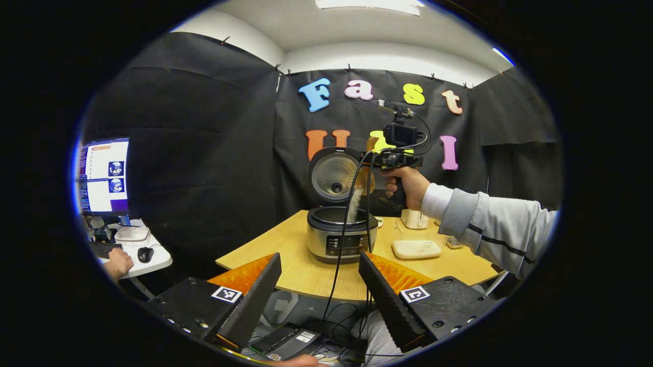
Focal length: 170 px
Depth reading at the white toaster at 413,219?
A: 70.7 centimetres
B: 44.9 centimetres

A

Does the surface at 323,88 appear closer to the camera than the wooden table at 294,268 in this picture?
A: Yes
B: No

B

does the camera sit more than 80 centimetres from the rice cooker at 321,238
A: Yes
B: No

B

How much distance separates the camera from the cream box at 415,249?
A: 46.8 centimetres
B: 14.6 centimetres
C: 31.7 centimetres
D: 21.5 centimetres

A

